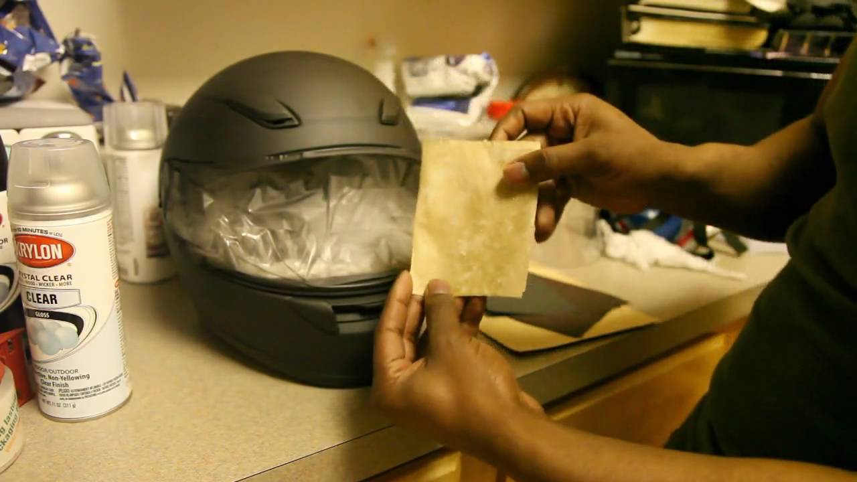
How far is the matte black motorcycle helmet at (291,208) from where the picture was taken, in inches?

Roughly 27.9 inches.

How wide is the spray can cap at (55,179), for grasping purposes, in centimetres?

About 6.6 centimetres, judging by the image.

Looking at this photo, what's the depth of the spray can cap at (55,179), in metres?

That's 0.562 metres.

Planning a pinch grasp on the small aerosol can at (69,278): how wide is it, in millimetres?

Around 66 millimetres, I'd say.

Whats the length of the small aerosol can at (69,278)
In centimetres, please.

close to 19.5 centimetres

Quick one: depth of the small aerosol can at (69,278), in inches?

Close to 22.5 inches.

